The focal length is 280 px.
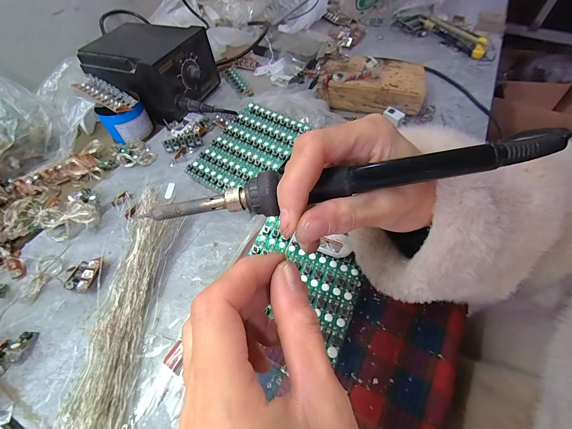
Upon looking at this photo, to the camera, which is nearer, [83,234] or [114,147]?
[83,234]

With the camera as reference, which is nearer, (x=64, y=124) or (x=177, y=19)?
(x=64, y=124)

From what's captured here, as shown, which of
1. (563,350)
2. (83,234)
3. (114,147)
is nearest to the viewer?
(563,350)

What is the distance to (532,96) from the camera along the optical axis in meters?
1.382

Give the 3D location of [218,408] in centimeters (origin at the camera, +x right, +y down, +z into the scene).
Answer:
(-1.9, 5.6, 8.0)

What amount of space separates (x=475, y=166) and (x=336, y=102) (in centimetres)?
30.5

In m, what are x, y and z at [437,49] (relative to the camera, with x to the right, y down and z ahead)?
(0.281, -0.307, 0.518)

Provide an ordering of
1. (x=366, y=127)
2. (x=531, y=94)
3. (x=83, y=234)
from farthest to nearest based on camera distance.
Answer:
1. (x=531, y=94)
2. (x=83, y=234)
3. (x=366, y=127)

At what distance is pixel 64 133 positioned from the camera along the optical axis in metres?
0.367

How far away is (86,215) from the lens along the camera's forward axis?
277 millimetres

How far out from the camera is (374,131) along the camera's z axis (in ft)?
0.446

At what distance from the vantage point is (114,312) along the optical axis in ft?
0.755

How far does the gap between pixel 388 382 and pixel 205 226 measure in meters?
0.218

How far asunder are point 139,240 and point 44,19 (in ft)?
1.362

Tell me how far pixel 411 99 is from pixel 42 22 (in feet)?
1.783

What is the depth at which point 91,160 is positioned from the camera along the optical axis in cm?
34.0

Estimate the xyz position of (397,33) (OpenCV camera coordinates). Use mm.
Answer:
(220, -358, 550)

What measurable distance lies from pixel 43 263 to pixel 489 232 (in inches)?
14.07

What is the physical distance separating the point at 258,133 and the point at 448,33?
452 millimetres

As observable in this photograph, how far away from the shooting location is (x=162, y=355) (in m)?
0.226

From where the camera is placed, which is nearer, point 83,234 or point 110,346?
point 110,346

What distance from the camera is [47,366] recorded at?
223mm

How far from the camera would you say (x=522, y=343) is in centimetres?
30.7
